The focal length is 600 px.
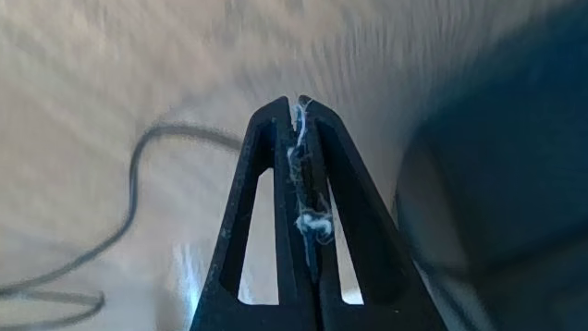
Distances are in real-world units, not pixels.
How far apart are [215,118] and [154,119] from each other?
4.8 cm

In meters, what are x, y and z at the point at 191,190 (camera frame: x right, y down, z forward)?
(-0.102, 0.025, 0.589)

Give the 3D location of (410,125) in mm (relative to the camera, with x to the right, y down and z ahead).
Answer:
(105, -37, 562)

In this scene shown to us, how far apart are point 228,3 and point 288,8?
41 millimetres

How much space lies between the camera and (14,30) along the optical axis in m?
0.335

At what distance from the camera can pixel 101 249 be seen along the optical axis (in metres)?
0.670

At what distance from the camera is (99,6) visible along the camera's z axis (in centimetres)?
33.6

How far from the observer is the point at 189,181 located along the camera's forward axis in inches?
22.47

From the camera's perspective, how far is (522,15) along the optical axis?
1.469ft

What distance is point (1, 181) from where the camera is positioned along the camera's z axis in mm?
493

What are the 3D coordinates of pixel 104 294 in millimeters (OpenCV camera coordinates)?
(-265, 180, 820)

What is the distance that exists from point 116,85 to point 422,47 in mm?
225

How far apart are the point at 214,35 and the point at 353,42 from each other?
10.3cm

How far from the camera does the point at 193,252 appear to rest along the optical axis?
745 mm

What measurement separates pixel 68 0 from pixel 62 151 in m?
0.178

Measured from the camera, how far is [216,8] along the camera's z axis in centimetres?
36.1

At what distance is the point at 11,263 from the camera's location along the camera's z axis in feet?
2.154
